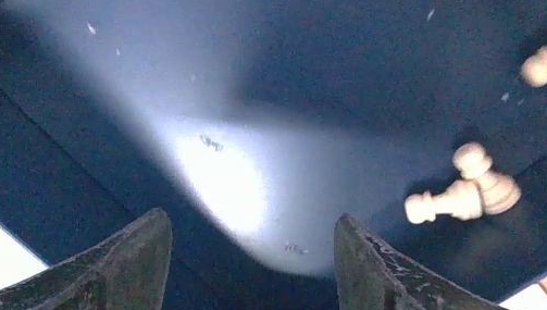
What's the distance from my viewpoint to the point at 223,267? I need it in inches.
Roughly 8.3 in
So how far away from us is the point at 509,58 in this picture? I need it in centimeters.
Roughly 17.1 cm
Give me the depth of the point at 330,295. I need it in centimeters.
Roughly 21.2 cm
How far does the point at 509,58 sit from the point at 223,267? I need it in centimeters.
Roughly 14.4 cm
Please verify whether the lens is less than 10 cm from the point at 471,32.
No
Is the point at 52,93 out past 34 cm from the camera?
No
